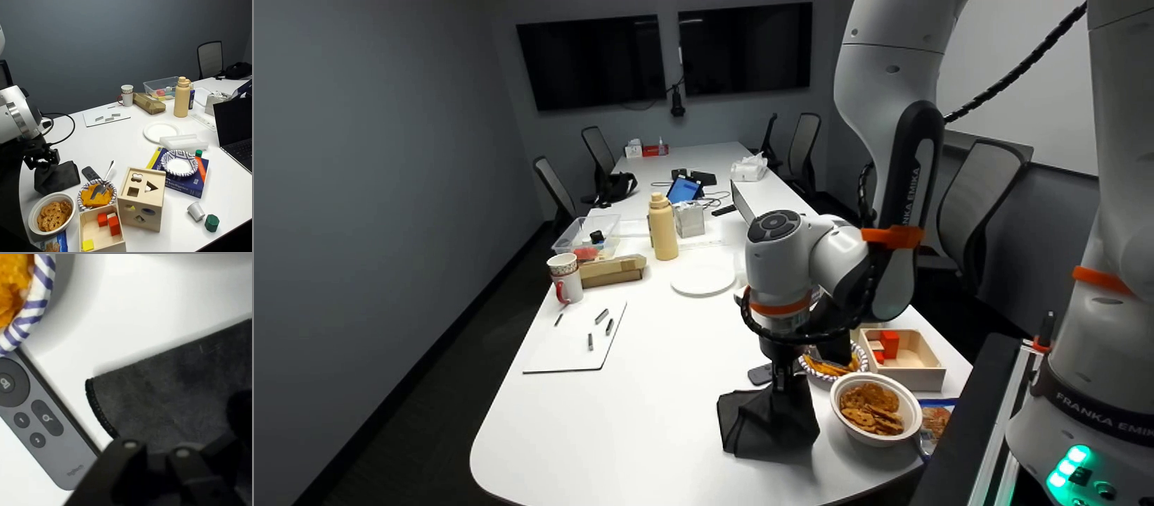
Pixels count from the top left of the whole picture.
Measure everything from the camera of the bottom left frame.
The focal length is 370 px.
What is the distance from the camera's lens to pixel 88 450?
294 millimetres

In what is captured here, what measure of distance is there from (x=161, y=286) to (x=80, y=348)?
0.248 feet

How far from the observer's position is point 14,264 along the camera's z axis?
0.248 meters

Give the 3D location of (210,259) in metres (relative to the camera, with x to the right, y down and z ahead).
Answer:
(0.056, -0.079, 0.241)

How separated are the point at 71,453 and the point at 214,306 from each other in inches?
6.19

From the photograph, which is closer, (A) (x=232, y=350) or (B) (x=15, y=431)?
(A) (x=232, y=350)

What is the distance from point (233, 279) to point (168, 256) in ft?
0.148

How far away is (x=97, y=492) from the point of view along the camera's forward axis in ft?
0.340

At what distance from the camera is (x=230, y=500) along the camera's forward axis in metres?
0.091

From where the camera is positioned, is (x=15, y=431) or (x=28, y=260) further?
(x=15, y=431)

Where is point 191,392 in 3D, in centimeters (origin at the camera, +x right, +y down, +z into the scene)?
(4.7, 0.9, 26.4)

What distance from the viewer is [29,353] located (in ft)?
0.964

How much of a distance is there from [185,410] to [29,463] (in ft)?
0.460

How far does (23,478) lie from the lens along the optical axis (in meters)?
0.323

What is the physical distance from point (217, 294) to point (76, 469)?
17.4cm

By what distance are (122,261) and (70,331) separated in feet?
0.209

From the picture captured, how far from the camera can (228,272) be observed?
24.0cm

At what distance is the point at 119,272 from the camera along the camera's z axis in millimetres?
258

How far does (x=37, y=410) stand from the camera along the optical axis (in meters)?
0.296

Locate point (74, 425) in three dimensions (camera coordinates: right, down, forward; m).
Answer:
(-0.039, 0.035, 0.293)

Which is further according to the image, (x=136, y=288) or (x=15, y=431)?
(x=15, y=431)
